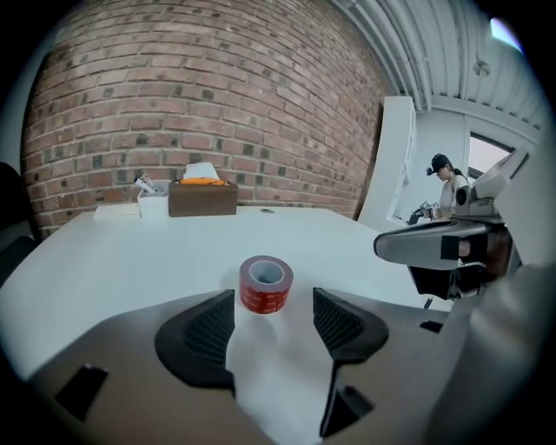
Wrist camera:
**how far away is the spot at (259, 286) from the camera in this shot
Use centimeters. No need to be exact. Return JSON.**
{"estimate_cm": 13}

**how far away is the spot at (235, 321) from the camera in this shot
Use centimeters. No need to be exact. Return JSON.**
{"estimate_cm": 12}

**how far away is the spot at (243, 135) from the camera in this shot
Use centimeters. No need to be exact. Return JSON.**
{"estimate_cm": 44}

**how far away is the spot at (250, 298) from the camera in this shot
Use centimeters. No need to be exact. Return JSON.**
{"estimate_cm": 13}

**how far away is the spot at (239, 319) from the camera in this shot
Use centimeters. No need to be exact. Return JSON.**
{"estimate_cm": 13}

**how far away is the spot at (312, 215) from the camera in this shot
Use centimeters. No need to be exact. Return JSON.**
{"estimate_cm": 61}

**Can you tell how far the spot at (196, 168) is from the camera? Use centimeters. No need to be exact. Return JSON.**
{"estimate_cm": 38}

